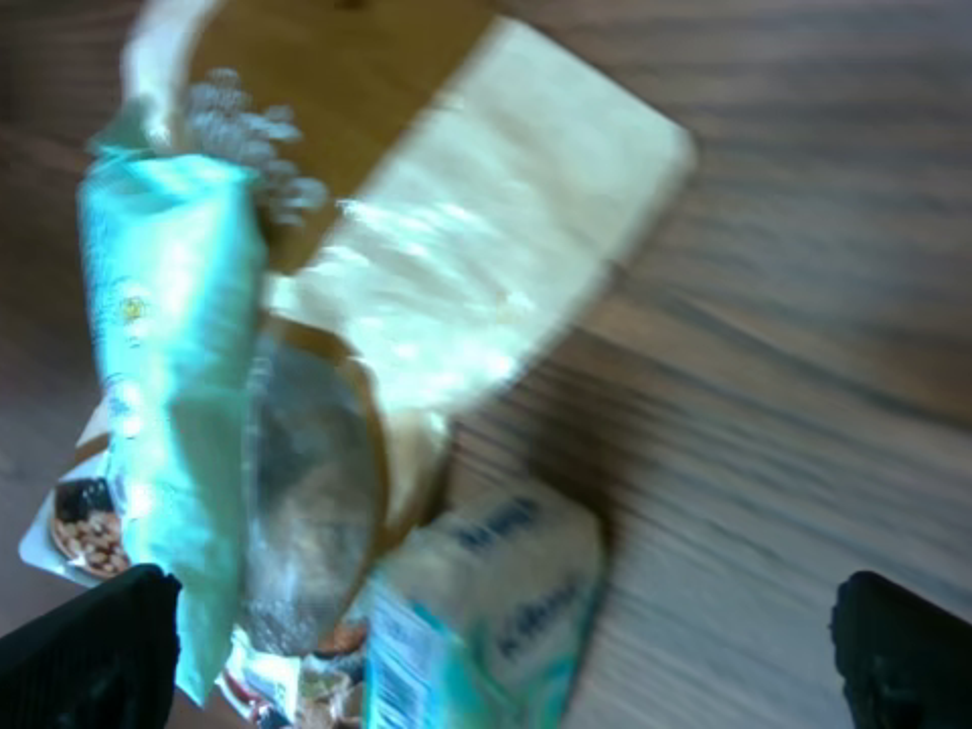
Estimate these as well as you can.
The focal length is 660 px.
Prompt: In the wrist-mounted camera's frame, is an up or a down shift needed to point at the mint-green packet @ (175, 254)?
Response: Up.

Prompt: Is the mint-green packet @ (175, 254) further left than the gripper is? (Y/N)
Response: Y.

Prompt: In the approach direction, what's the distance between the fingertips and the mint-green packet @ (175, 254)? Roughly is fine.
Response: About 4 cm.

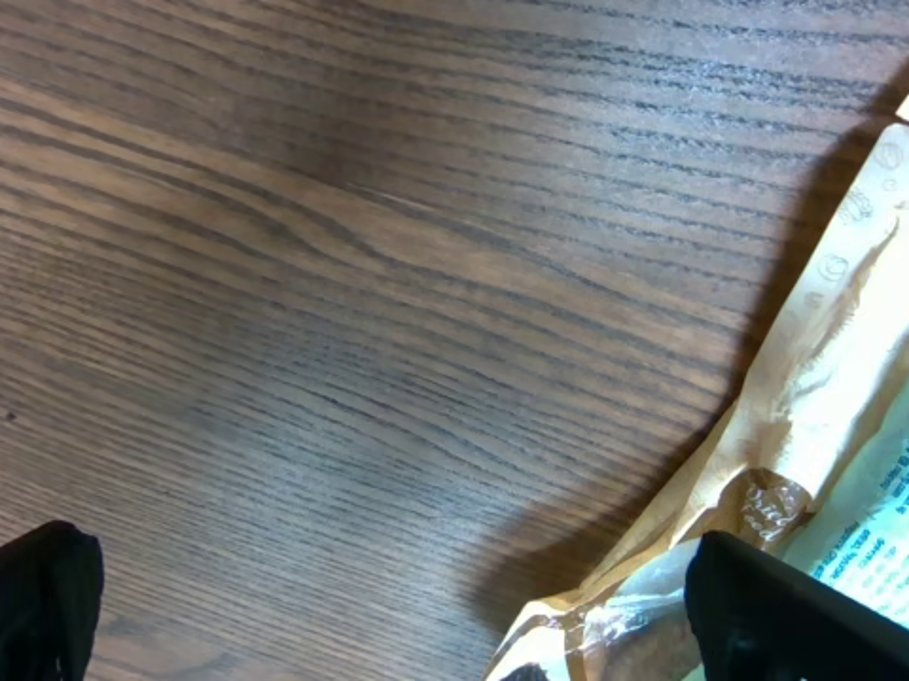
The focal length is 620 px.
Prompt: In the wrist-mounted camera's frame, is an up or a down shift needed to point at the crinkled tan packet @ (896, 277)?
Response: Up.

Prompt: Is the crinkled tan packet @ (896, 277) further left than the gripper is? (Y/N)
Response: N.

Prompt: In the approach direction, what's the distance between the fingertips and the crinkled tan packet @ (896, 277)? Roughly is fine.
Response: About 6 cm.

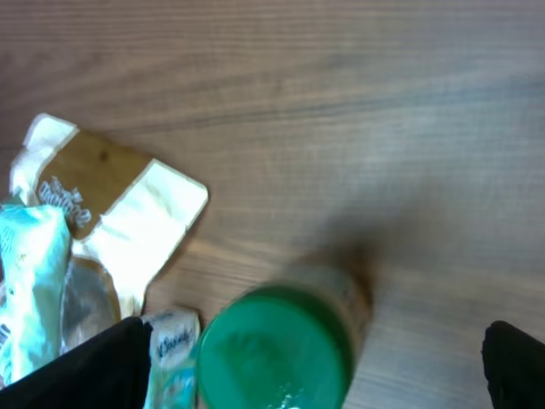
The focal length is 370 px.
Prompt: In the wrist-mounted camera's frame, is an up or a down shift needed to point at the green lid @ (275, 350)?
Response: Down.

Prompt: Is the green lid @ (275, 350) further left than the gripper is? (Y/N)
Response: Y.

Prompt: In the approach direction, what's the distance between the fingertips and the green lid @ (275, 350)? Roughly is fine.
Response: About 4 cm.

